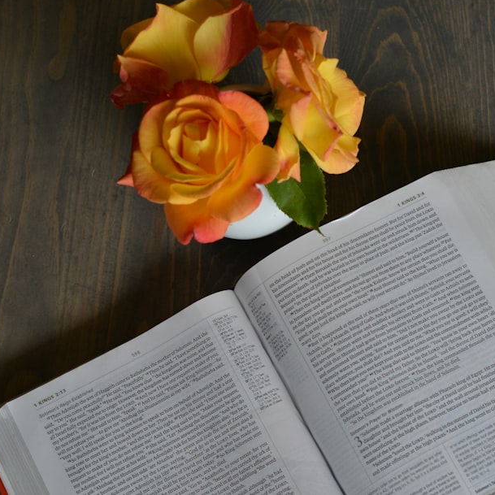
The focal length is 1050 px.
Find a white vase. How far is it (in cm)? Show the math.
Location: (259, 220)
Edge pixels: (229, 237), (279, 208)
Size in pixels = √((279 - 229)² + (237 - 208)²) = 58 px
True size ≈ 3.9 cm
Distance from the camera = focal length · true size / size in pixels = 1050 · 3.9 / 58 = 70.6 cm
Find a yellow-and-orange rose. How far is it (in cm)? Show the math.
Location: (202, 158)
Edge pixels: (186, 243), (210, 85)
Size in pixels = √((210 - 186)² + (243 - 85)²) = 160 px
True size ≈ 8.9 cm
Distance from the camera = focal length · true size / size in pixels = 1050 · 8.9 / 160 = 58.4 cm
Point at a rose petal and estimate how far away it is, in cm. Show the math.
Location: (224, 41)
Edge pixels: (199, 78), (249, 4)
Size in pixels = √((249 - 199)² + (78 - 4)²) = 89 px
True size ≈ 5.2 cm
Distance from the camera = focal length · true size / size in pixels = 1050 · 5.2 / 89 = 61.3 cm
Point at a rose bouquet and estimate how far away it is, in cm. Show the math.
Location: (232, 120)
Edge pixels: (123, 49), (345, 171)
Size in pixels = √((345 - 123)² + (171 - 49)²) = 253 px
True size ≈ 14.4 cm
Distance from the camera = focal length · true size / size in pixels = 1050 · 14.4 / 253 = 59.8 cm
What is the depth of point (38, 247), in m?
0.77
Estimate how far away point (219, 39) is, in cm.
60.5
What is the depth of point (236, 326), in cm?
74.4
